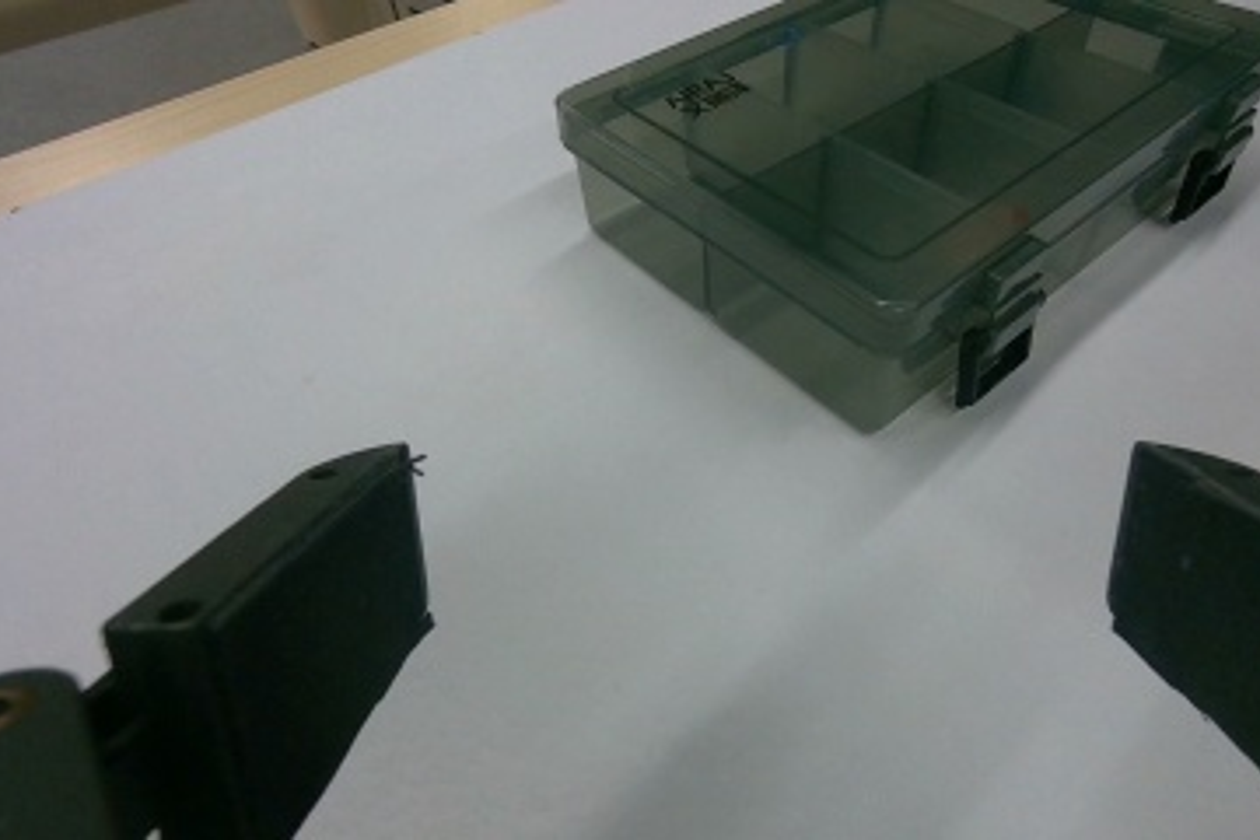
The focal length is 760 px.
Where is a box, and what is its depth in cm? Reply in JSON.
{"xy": [862, 166], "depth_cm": 20.5}
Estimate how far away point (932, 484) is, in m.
0.19
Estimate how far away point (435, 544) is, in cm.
18.1
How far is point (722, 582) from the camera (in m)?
0.17
